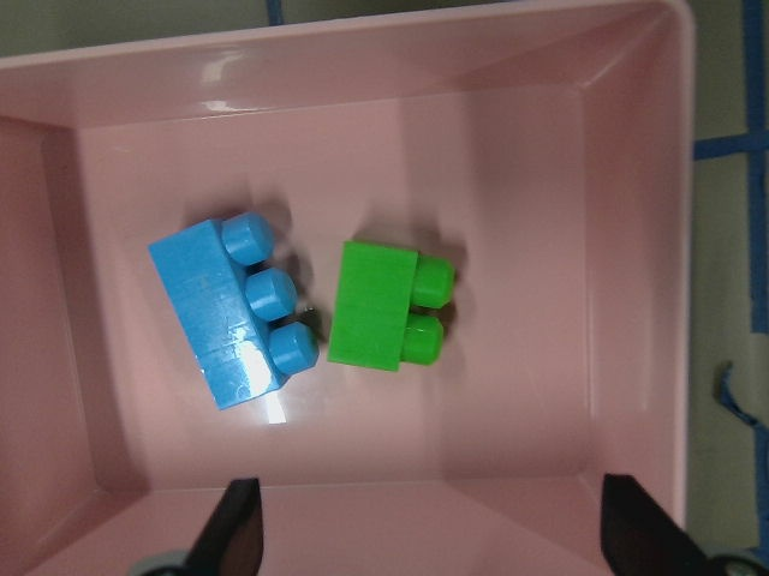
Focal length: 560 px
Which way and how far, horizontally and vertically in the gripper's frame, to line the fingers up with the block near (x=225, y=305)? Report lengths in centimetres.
Left by 9.8 centimetres and up by 3.3 centimetres.

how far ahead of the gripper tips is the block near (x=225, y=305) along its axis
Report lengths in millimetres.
139 millimetres.

